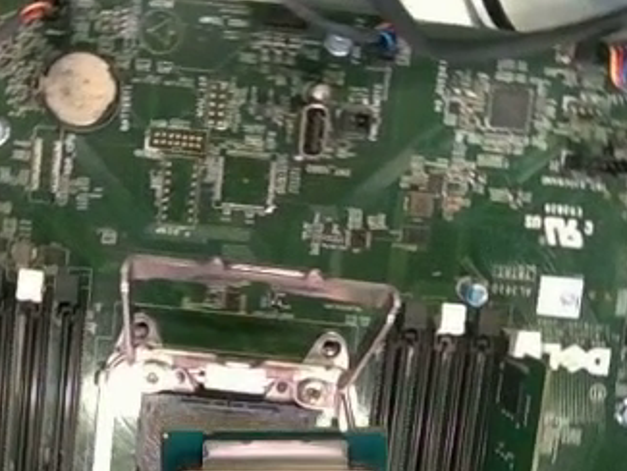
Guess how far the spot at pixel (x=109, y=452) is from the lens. 220 mm
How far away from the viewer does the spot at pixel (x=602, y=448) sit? 242 mm
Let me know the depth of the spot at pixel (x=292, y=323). 226 mm
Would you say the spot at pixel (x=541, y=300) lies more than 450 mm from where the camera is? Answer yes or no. no
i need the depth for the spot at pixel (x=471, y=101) 228 mm
